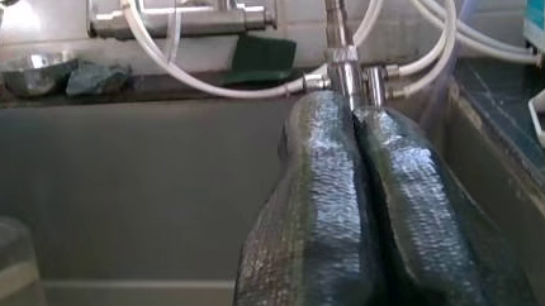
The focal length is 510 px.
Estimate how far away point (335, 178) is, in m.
0.066
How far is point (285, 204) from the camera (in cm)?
6.4
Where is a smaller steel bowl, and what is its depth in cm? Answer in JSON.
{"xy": [31, 76], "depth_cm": 52.3}
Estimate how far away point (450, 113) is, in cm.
42.6
